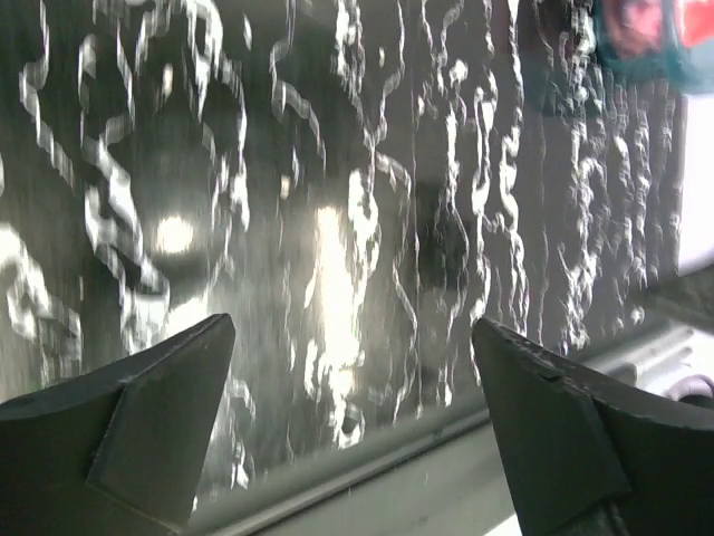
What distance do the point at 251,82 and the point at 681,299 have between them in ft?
1.01

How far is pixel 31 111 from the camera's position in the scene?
0.689 ft

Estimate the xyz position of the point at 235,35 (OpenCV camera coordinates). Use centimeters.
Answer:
(-7.4, -14.3, 26.1)

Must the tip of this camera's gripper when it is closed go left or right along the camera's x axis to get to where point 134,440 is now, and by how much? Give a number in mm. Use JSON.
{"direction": "left", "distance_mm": 42}

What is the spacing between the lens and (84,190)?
0.23m

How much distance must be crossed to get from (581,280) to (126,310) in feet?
1.55

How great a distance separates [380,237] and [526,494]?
246mm

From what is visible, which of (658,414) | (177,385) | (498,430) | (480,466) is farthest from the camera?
(480,466)

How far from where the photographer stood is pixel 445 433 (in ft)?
1.31

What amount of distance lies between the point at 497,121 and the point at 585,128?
5.97 inches

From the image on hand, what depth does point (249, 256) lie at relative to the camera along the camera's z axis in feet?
0.92

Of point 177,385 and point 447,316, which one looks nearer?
point 177,385

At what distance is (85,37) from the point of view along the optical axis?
21.9 cm

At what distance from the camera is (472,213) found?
39.1 cm

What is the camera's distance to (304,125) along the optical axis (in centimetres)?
29.2

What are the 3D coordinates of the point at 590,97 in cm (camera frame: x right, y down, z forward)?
(26.0, -19.5, 48.3)

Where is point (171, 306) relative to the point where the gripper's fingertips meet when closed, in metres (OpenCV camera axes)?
(-0.108, 0.001, 0.106)

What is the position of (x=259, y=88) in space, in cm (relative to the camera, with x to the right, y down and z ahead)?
(-6.2, -11.5, 27.2)

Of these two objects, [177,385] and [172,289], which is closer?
[177,385]

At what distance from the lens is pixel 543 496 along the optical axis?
96 mm

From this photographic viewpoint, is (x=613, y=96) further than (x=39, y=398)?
Yes

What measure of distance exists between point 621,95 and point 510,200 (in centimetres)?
24.5

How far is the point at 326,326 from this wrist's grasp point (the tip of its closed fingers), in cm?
17.0

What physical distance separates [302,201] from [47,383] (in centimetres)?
17.8

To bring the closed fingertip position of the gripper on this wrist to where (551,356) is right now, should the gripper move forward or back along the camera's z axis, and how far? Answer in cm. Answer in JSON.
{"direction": "back", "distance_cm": 4.2}

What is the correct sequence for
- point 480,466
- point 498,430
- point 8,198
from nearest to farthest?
point 498,430, point 8,198, point 480,466

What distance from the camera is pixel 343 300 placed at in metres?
0.32
